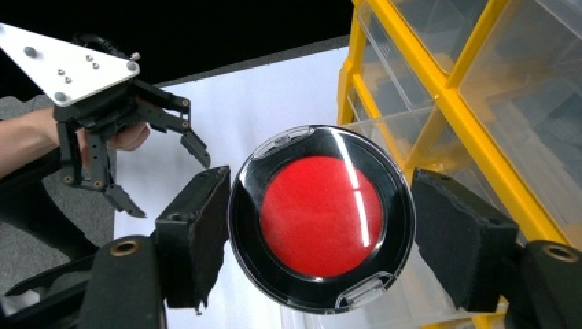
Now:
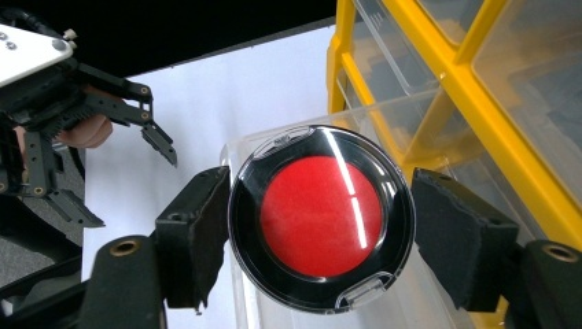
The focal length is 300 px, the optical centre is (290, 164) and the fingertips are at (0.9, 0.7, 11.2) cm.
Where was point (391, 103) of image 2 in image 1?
[395, 117]
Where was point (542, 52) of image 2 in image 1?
[510, 82]
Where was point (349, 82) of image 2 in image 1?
[358, 99]
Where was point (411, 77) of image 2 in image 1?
[411, 96]
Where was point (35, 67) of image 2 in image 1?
[112, 83]
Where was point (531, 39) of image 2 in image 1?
[502, 71]
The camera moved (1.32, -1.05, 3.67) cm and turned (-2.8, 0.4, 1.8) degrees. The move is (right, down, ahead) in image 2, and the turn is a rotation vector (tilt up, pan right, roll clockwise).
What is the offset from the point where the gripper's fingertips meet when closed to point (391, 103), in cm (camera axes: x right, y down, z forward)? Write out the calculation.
Match in image 1: (395, 117)
Lens distortion: small
With the camera's turn undone = (395, 117) rotated by (2.8, -0.4, -1.8) degrees = (392, 99)
Shift in y = 99 − 103 = -4 px, too small to triangulate
Estimated depth ≈ 15.5 cm
Right of the camera = (x − centre x) × depth / focal length = (391 − 290) × 15.5 / 300 = 5.2 cm
Down from the camera = (y − centre y) × depth / focal length = (103 − 164) × 15.5 / 300 = -3.2 cm
Offset = (right, down, depth) − fingertips = (5.2, -3.2, 15.5) − (0.9, 0.7, 11.2) = (4.3, -3.9, 4.3) cm
Between the fingers? no
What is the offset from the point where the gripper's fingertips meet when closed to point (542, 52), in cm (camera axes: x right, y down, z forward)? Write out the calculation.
Match in image 1: (510, 82)
Lens distortion: small
With the camera's turn undone = (510, 82) rotated by (2.8, -0.4, -1.8) degrees = (507, 60)
Shift in x = 507 − 542 = -35 px
Pixels from centre = 507 − 290 = 217 px
Depth = (focal length × move right − pixels from centre × move ahead) / shift = (300 × 1.32 − 217 × 3.67) / (-35) = (396 − 796.39) / (-35) = -400.39 / (-35) = 11.4 cm
Right of the camera = (x − centre x) × depth / focal length = (542 − 290) × 11.4 / 300 = 9.6 cm
Down from the camera = (y − centre y) × depth / focal length = (52 − 164) × 11.4 / 300 = -4.3 cm
Offset = (right, down, depth) − fingertips = (9.6, -4.3, 11.4) − (0.9, 0.7, 11.2) = (8.7, -5.0, 0.2) cm
Between the fingers? no
